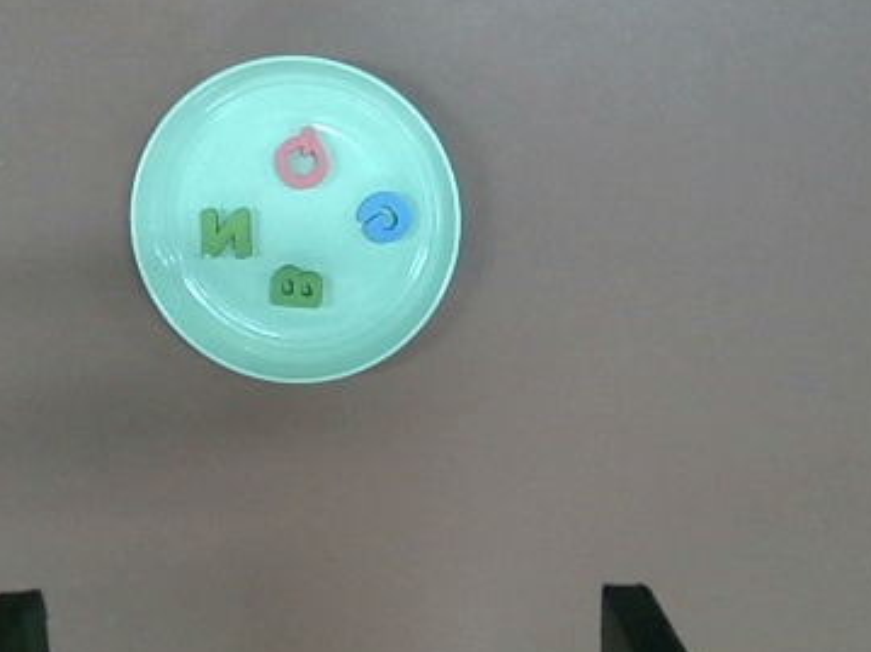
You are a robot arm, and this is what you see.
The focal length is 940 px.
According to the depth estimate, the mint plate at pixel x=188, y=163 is 57.5 cm from the camera.
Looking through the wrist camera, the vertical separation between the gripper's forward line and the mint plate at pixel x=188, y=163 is 7.3 cm up.
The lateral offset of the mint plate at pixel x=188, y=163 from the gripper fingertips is 10.7 cm to the left.
